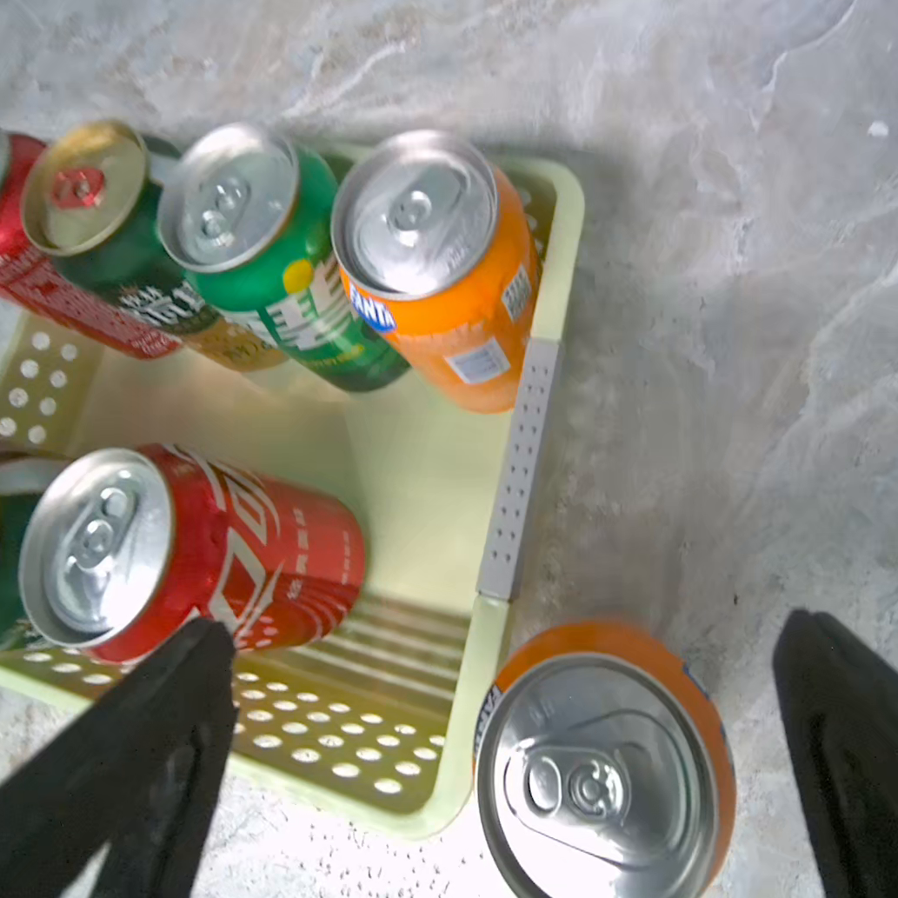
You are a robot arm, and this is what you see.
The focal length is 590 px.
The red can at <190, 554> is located 5.1 in from the end effector's fingertips.
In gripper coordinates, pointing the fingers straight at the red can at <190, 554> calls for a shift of 3.8 in to the left and 1.3 in down.
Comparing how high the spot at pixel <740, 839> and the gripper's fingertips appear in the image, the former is lower.
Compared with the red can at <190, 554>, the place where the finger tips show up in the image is lower.
